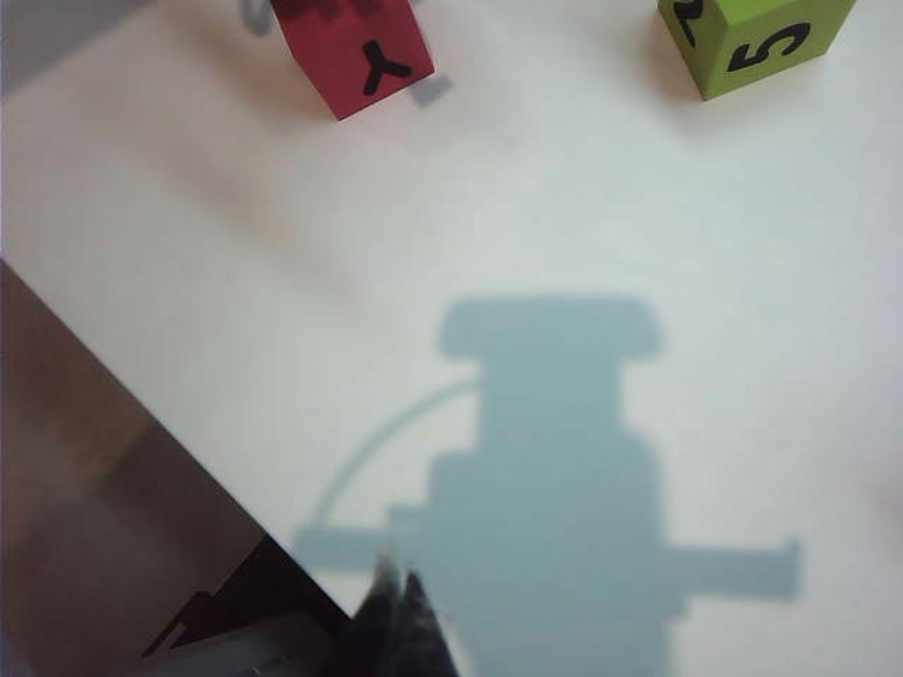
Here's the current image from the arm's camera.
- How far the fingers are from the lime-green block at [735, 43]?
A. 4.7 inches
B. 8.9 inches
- B.
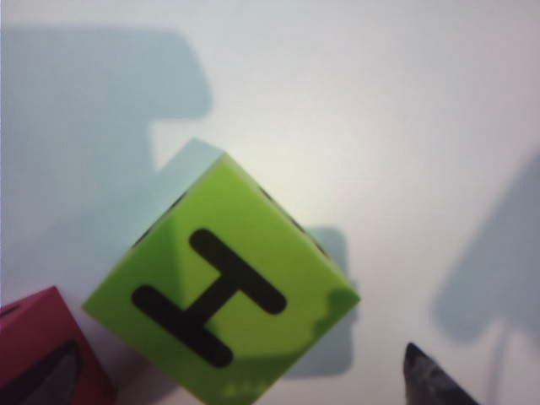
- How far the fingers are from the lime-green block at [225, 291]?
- 0.6 inches
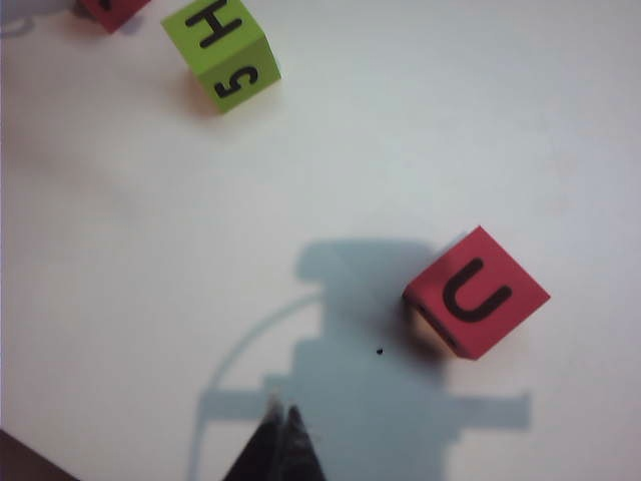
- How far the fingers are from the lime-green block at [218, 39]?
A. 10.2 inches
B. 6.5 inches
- A.
